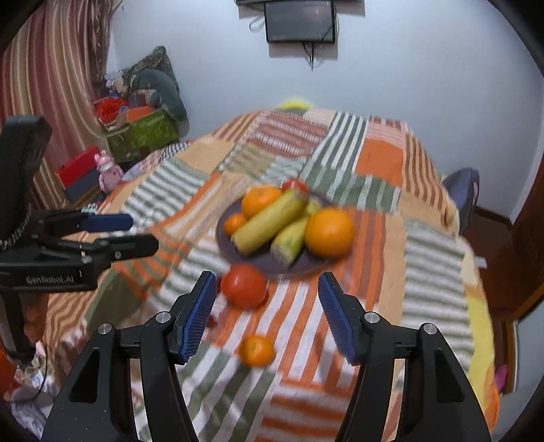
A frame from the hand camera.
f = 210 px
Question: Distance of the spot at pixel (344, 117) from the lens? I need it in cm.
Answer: I'd estimate 55 centimeters.

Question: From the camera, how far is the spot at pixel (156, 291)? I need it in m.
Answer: It's 0.24 meters away.

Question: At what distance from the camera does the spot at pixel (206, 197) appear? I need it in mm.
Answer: Maybe 402 millimeters.

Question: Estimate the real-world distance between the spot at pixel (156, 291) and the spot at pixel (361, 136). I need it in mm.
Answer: Straight line: 580 millimeters.

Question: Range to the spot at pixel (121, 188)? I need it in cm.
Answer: Somewhere near 38 centimeters.

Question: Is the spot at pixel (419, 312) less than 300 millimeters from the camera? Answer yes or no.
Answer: yes

